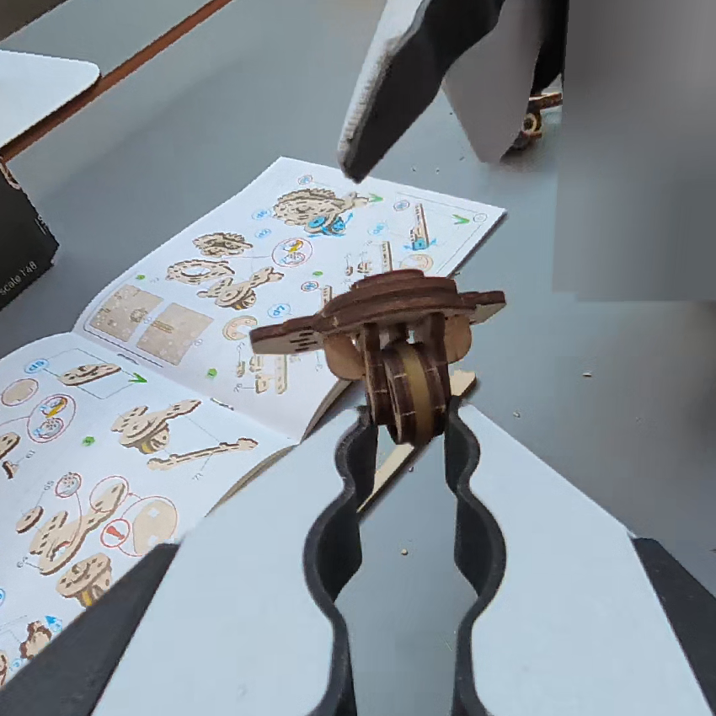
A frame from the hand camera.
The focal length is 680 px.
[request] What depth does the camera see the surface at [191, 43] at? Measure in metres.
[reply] About 0.553 metres from the camera.
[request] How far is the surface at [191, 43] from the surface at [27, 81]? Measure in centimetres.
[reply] Close to 12.0 centimetres.
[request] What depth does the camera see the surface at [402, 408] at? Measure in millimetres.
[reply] Depth: 125 millimetres.
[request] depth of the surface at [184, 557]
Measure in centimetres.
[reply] Roughly 9.2 centimetres.
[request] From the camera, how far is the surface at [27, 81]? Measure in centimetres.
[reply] 55.1 centimetres or so.
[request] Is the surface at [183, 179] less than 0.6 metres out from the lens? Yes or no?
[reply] yes
